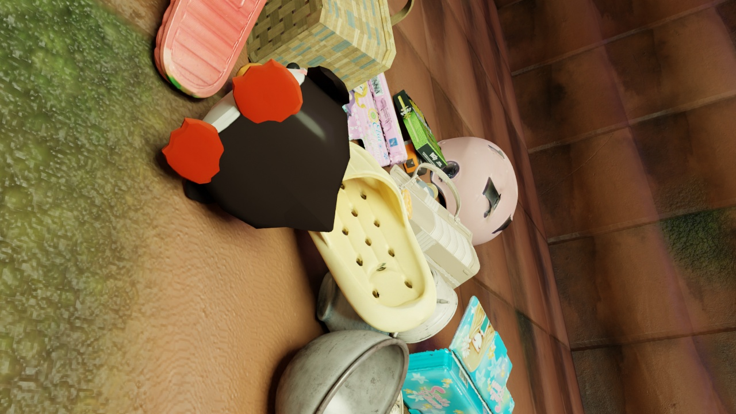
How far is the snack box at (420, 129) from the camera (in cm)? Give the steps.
Opposite edges: (402, 90), (441, 169)
Actual size ≈ 16.4 cm
Size in pixels = √((441 - 402)² + (169 - 90)²) = 88 px
Focal length ≈ 530 px
Distance from the camera = focal length · actual size / size in pixels = 530 · 16.4 / 88 = 98.8 cm
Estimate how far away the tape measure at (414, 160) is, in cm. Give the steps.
Opposite edges: (404, 141), (422, 175)
Actual size ≈ 7.1 cm
Size in pixels = √((422 - 404)² + (175 - 141)²) = 38 px
Distance from the camera = focal length · actual size / size in pixels = 530 · 7.1 / 38 = 99.0 cm
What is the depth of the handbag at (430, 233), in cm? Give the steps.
Opposite edges: (396, 164), (457, 287)
Actual size ≈ 20.9 cm
Size in pixels = √((457 - 396)² + (287 - 164)²) = 137 px
Distance from the camera = focal length · actual size / size in pixels = 530 · 20.9 / 137 = 80.9 cm
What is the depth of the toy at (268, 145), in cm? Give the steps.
Opposite edges: (162, 149), (349, 149)
Actual size ≈ 17.2 cm
Size in pixels = 349 - 162 = 187 px
Distance from the camera = focal length · actual size / size in pixels = 530 · 17.2 / 187 = 48.7 cm
